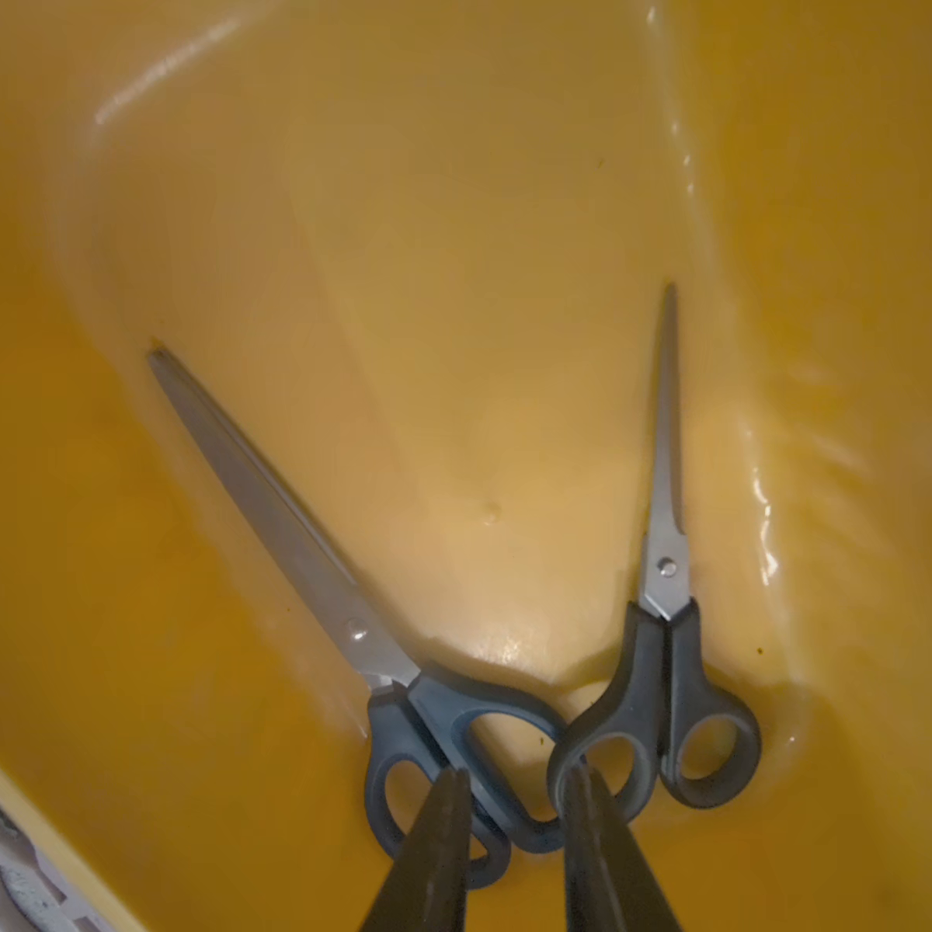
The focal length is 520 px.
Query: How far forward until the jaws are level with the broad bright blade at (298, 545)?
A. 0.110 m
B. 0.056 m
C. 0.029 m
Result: B
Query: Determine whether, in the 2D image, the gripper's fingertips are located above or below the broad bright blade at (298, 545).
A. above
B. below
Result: B
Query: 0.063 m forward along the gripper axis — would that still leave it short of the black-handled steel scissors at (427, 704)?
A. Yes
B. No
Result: B
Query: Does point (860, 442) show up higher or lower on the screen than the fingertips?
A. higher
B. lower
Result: A
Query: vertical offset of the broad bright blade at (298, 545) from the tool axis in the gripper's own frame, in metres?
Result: 0.011 m up
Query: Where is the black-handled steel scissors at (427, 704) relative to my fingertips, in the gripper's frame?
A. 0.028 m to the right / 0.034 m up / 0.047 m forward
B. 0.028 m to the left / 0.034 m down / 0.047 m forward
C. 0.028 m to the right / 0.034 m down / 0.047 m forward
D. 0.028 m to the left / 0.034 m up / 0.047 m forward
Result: B
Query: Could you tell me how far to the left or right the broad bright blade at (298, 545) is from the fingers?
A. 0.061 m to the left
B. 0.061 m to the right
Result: A
